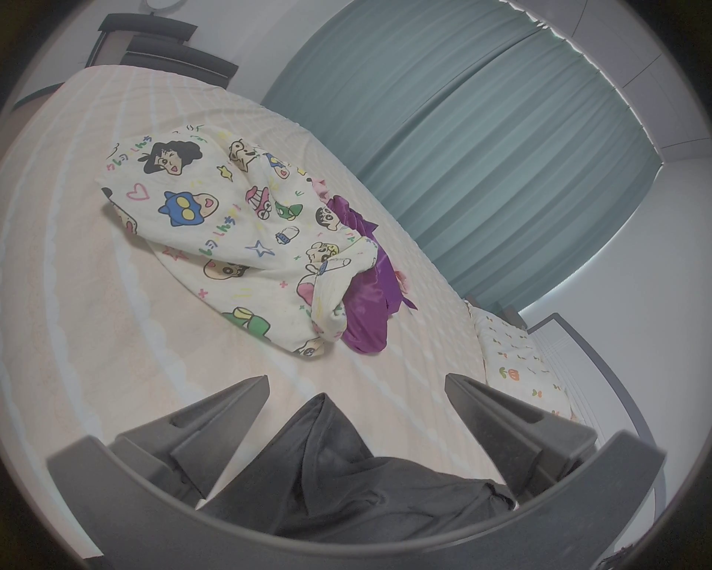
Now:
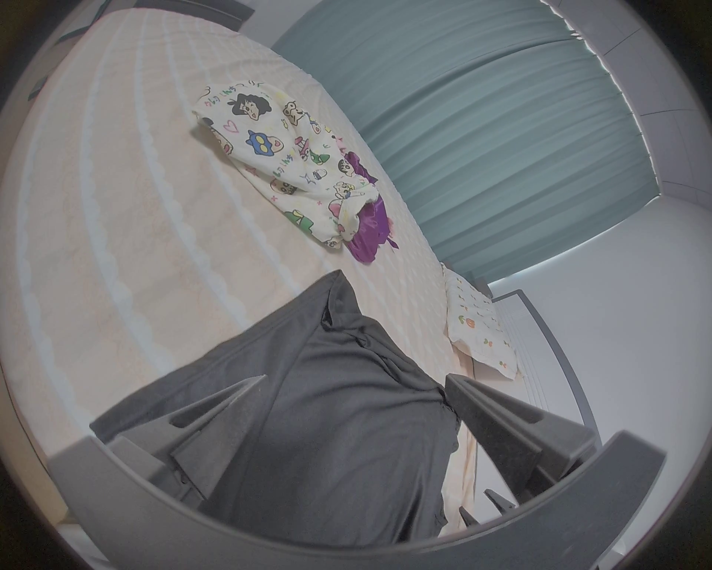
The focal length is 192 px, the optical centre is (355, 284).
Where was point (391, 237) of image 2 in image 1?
[407, 294]
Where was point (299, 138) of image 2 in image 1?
[254, 188]
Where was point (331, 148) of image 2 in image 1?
[305, 195]
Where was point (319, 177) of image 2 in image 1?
[287, 240]
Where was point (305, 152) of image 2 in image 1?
[265, 206]
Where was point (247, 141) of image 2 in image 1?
[161, 210]
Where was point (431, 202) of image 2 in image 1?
[442, 235]
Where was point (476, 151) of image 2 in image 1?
[479, 172]
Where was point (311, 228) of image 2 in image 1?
[267, 334]
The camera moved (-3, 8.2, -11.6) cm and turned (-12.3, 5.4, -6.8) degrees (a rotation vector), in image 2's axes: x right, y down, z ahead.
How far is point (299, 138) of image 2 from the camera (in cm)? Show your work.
Same point in image 1: (254, 188)
Lens distortion: too large to triangulate
Estimated depth: about 28.2 cm
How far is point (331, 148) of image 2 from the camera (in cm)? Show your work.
Same point in image 1: (305, 195)
Lens distortion: too large to triangulate
Estimated depth: about 34.0 cm
